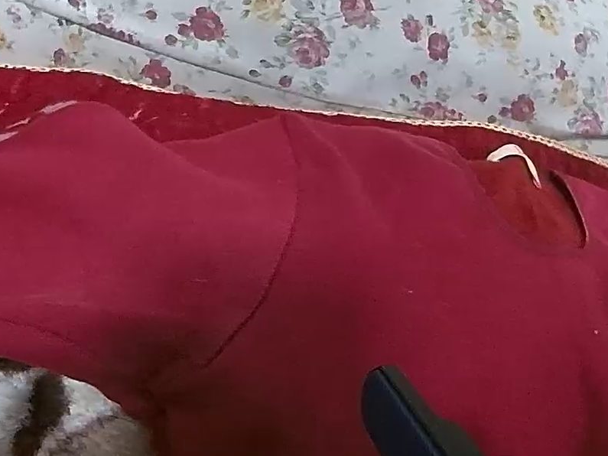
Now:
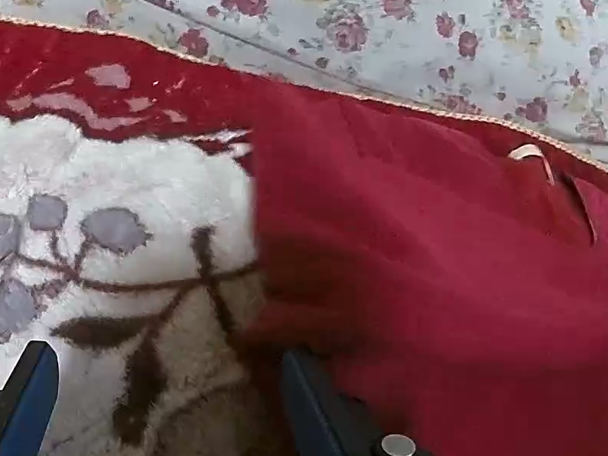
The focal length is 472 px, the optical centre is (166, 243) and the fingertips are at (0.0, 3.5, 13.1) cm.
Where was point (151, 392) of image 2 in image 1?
[52, 415]
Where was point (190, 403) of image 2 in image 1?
[87, 427]
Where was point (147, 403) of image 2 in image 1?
[46, 426]
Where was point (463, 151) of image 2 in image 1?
[431, 158]
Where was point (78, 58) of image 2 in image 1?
[41, 97]
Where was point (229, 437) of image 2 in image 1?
out of view
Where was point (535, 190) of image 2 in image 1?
[512, 193]
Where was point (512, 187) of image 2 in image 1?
[486, 192]
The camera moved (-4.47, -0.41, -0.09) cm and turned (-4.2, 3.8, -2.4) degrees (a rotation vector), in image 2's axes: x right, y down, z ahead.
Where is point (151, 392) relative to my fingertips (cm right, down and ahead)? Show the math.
In image 1: (52, 415)
Lens distortion: large, but it mostly cancels out here
Corrected for the turn = (52, 415) rotated by (4.2, -3.8, 2.4) degrees = (15, 374)
Shift in x = 15 - 151 = -136 px
Pixels from centre = 15 - 166 = -151 px
Depth = (focal length * move right - pixels from centre * move ahead) / shift = (472 * (-4.47) - (-151) * (-0.09)) / (-136) = (-2109.84 - 13.59) / (-136) = -2123.43 / (-136) = 15.6 cm
Right of the camera ≈ -0.5 cm
Down from the camera ≈ 5.1 cm
Offset = (right, down, depth) - fingertips = (-0.5, 5.1, 15.6) - (0.0, 3.5, 13.1) = (-0.5, 1.6, 2.5) cm
Would closing now pinch that exact spot? no
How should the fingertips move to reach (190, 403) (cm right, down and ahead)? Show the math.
In image 1: (87, 427)
Lens distortion: large, but it mostly cancels out here
Corrected for the turn = (87, 427) rotated by (4.2, -3.8, 2.4) degrees = (50, 386)
Shift in x = 50 - 190 = -140 px
Pixels from centre = 50 - 166 = -116 px
Depth = (focal length * move right - pixels from centre * move ahead) / shift = (472 * (-4.47) - (-116) * (-0.09)) / (-140) = (-2109.84 - 10.44) / (-140) = -2120.28 / (-140) = 15.1 cm
Right of the camera ≈ 0.8 cm
Down from the camera ≈ 5.4 cm
Offset = (right, down, depth) - fingertips = (0.8, 5.4, 15.1) - (0.0, 3.5, 13.1) = (0.8, 1.9, 2.0) cm
Would closing now pinch that exact spot? no
